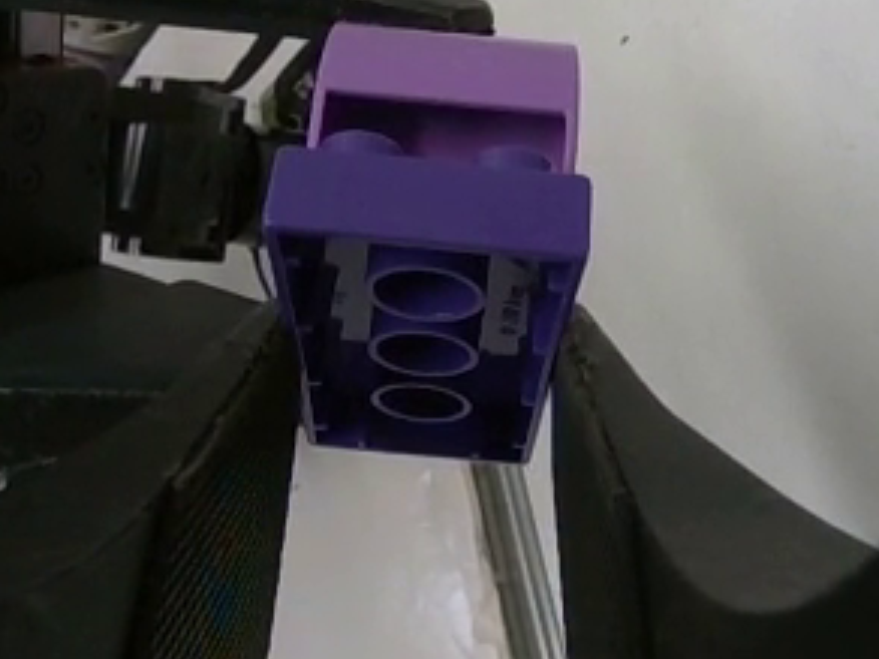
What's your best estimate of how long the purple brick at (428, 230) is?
Probably 57 millimetres.
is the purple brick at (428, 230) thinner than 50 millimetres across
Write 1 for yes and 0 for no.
1
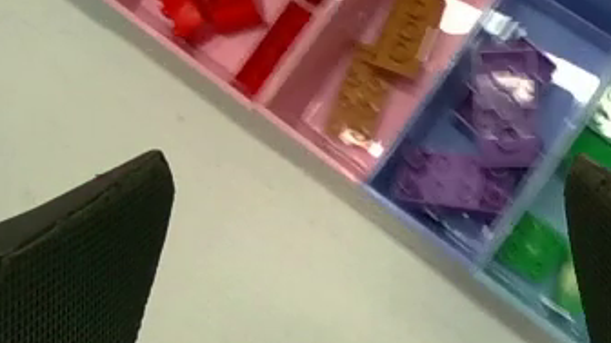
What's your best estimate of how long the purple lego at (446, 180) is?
Probably 66 millimetres.
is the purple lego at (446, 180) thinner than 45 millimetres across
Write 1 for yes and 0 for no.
1
